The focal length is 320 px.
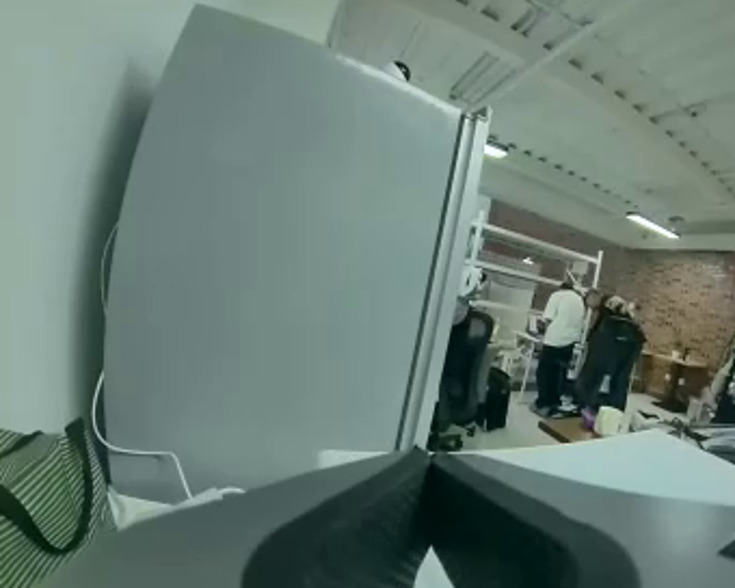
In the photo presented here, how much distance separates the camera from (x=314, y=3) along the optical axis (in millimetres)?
1041

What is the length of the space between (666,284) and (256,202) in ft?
19.643

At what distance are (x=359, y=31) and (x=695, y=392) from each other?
623.9 centimetres

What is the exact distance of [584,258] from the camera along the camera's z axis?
13.275 ft

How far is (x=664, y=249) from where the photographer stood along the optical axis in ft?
12.929

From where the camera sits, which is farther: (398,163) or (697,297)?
(697,297)

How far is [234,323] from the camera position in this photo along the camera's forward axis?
0.500 meters

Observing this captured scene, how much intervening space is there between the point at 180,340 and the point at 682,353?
5989mm

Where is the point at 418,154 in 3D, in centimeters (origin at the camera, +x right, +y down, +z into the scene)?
(8.5, -25.0, 54.7)

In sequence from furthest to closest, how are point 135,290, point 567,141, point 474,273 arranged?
point 567,141, point 474,273, point 135,290

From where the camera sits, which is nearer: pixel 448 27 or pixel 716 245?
pixel 448 27

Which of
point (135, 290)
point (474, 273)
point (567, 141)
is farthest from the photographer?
point (567, 141)

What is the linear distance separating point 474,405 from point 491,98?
2.765 m

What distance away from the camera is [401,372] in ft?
1.974

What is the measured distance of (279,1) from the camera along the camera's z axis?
39.50 inches

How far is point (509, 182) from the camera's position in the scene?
4032mm

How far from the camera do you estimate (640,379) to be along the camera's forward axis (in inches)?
160.02

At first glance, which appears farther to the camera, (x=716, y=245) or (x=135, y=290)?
(x=716, y=245)

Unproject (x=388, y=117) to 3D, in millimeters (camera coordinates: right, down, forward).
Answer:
(27, -304, 520)

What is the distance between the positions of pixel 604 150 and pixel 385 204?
3.904 meters

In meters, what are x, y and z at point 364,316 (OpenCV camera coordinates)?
(-0.006, 0.039, 0.564)

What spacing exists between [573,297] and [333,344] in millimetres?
3264

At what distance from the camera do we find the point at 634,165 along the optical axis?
2953mm
